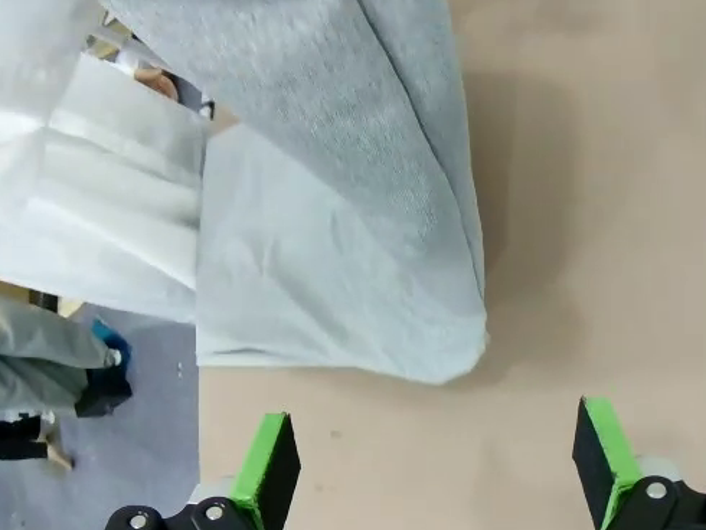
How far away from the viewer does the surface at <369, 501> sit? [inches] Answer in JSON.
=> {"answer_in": 17.7}
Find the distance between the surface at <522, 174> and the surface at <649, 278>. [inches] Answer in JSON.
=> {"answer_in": 5.5}
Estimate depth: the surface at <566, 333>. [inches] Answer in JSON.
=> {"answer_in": 15.3}
